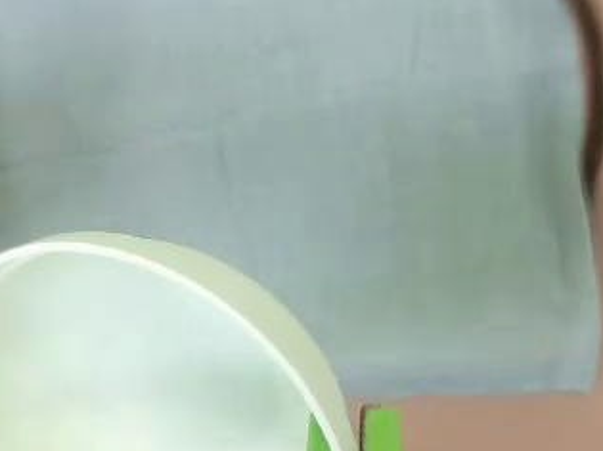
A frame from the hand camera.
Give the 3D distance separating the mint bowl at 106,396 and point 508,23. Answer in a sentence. It's about 277 millimetres.
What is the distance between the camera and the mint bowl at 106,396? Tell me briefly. Looks like 172 millimetres.
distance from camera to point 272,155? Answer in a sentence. Point 272,155 sits about 396 millimetres away.
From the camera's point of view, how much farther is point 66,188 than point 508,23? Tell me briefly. 96 millimetres behind.
